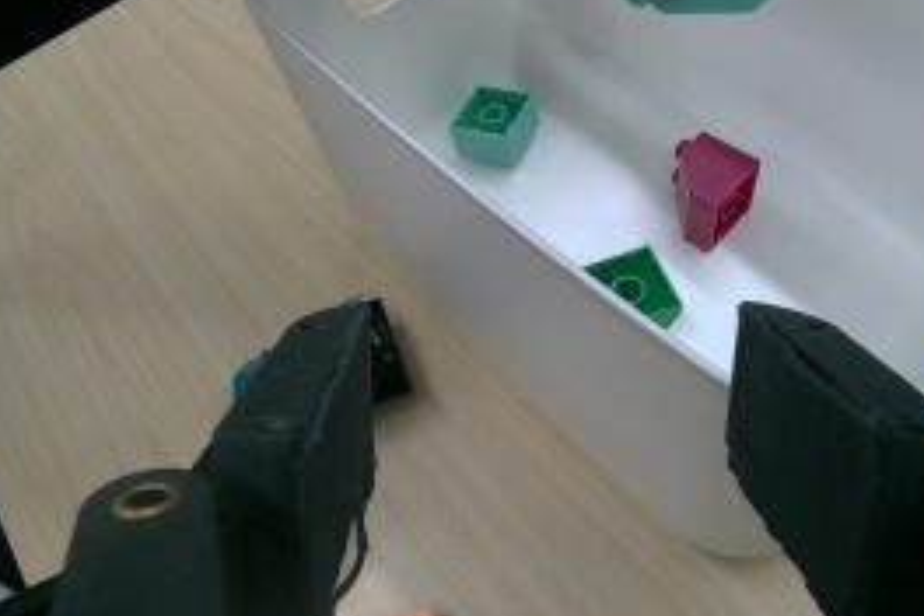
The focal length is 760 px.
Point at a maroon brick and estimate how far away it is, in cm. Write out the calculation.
Pixel: (715, 194)
Opposite edges: (683, 237), (730, 143)
Size in pixels = √((730 - 683)² + (237 - 143)²) = 105 px
True size ≈ 4.3 cm
Distance from the camera = focal length × true size / size in pixels = 760 × 4.3 / 105 = 31.1 cm
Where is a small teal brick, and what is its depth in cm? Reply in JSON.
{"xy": [498, 124], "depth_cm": 36.4}
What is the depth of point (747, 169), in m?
0.311
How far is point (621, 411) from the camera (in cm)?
20.9
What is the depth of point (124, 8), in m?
0.496
